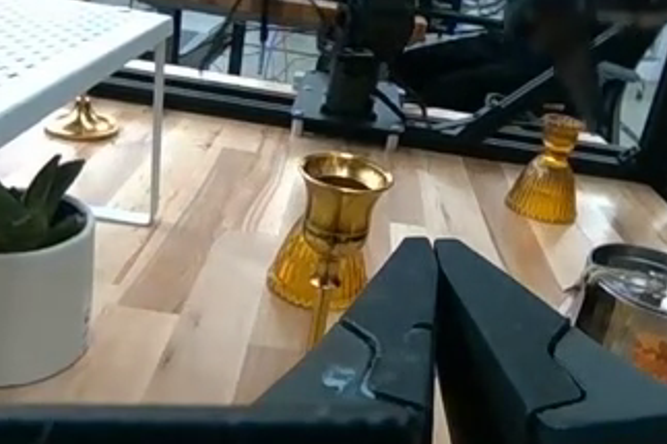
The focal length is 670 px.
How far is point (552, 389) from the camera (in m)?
0.062
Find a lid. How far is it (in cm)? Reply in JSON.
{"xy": [649, 277], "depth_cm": 35.2}
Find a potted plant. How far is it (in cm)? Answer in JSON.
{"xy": [11, 236], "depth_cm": 32.5}
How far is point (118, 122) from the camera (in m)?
0.680
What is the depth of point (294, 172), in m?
0.646
